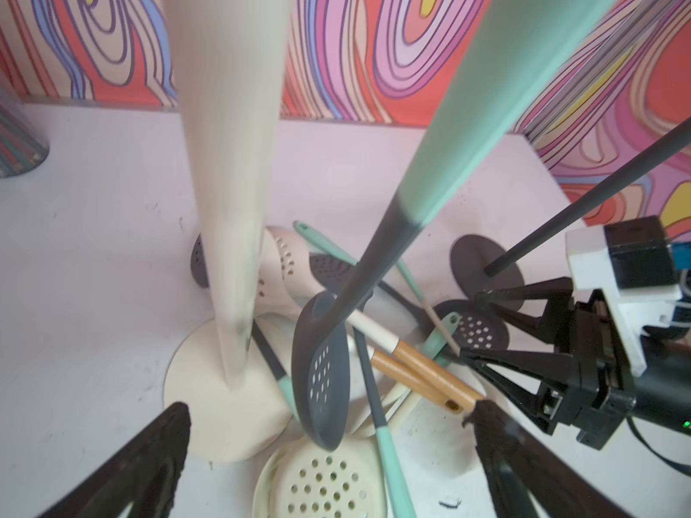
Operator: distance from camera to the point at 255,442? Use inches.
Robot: 11.6 inches
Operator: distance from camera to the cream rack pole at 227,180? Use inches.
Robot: 2.4 inches
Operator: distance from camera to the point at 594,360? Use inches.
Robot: 8.4 inches
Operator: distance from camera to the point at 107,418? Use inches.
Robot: 10.4 inches
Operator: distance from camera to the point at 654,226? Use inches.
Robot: 7.3 inches
